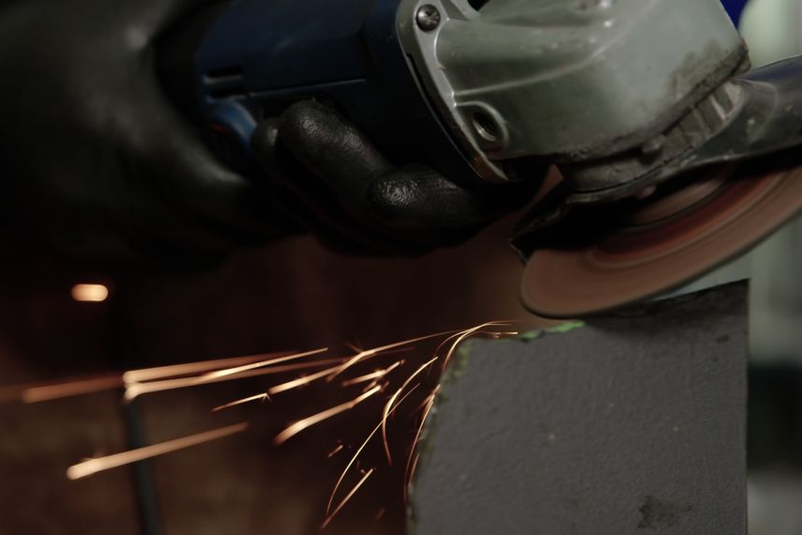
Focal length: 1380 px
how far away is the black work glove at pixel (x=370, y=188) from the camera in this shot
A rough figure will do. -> Roughly 54 centimetres
